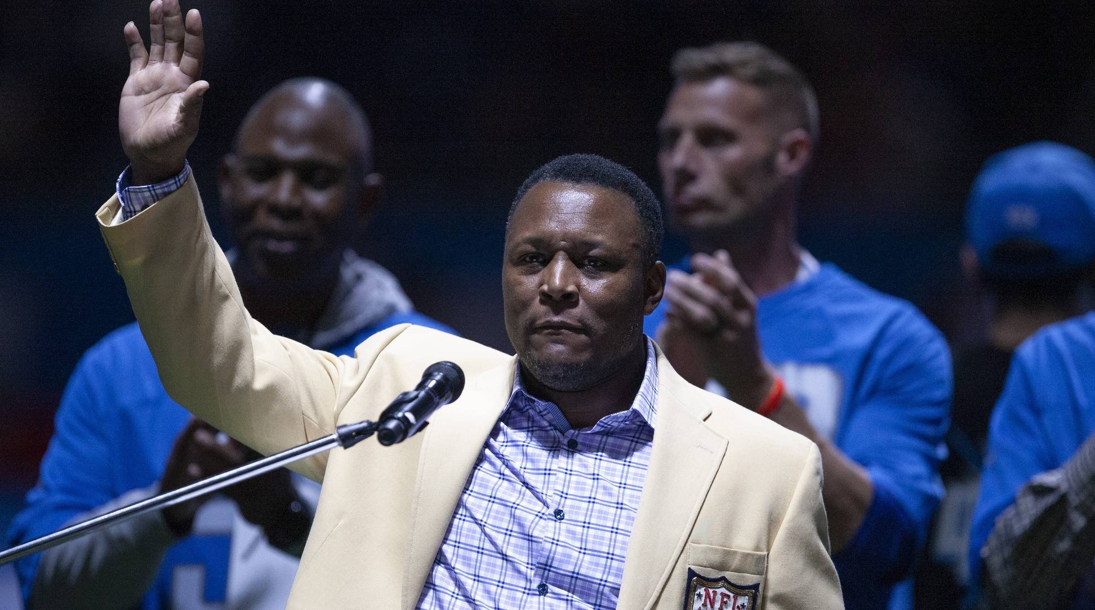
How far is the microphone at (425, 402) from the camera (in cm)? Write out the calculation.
Edge pixels: (380, 443), (459, 367)
Physical size across the view ≈ 10.8 cm
Apparent size = √((459 − 380)² + (443 − 367)²) = 110 px
Focal length ≈ 9910 px
Distance = focal length × physical size ÷ apparent size = 9910 × 10.8 ÷ 110 = 973.0 cm
